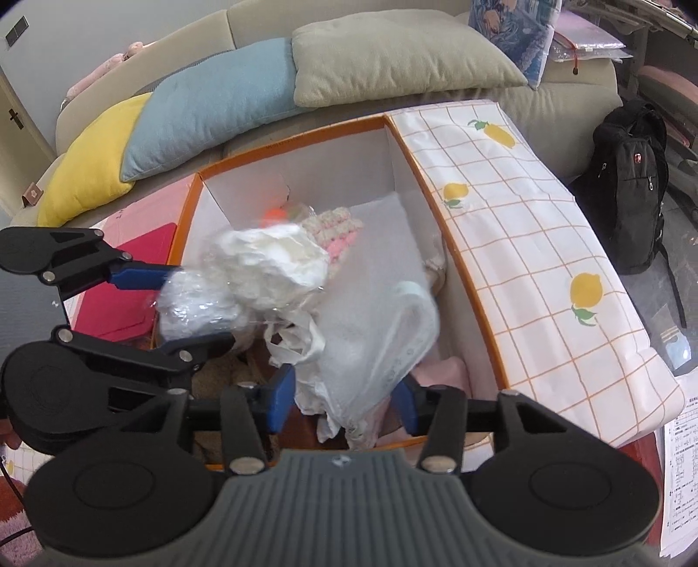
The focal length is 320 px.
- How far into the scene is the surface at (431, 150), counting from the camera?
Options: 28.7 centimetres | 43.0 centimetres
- 43.0 centimetres
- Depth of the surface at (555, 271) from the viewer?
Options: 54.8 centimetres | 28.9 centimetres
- 28.9 centimetres
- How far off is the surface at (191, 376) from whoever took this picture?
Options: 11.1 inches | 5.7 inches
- 5.7 inches
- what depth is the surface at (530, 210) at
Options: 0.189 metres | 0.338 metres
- 0.338 metres
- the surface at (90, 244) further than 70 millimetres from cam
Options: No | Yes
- Yes
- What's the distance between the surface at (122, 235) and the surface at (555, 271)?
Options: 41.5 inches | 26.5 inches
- 26.5 inches
